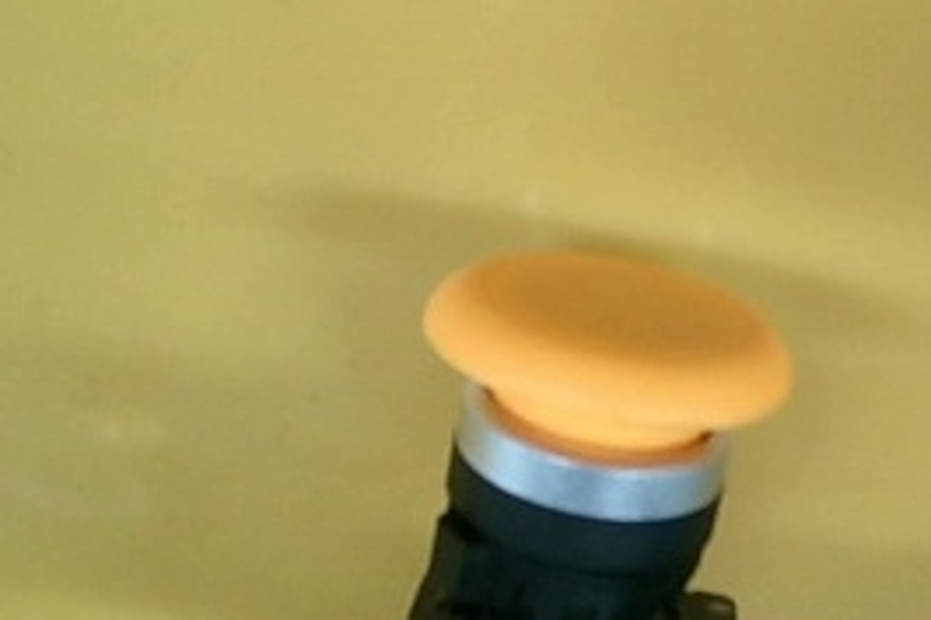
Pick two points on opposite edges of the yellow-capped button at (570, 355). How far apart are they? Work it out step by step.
Actual size: about 3.7 cm
Endpoints: (442, 355), (789, 355)
Apparent size = 789 - 442 = 347 px
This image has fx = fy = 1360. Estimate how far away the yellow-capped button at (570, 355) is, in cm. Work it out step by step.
Distance = focal length * actual size / apparent size = 1360 * 3.7 / 347 = 14.5 cm
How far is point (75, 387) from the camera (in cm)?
18.2
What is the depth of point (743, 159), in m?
0.171
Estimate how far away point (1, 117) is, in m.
0.170
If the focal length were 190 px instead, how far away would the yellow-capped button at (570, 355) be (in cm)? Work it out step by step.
Distance = focal length * actual size / apparent size = 190 * 3.7 / 347 = 2.0 cm
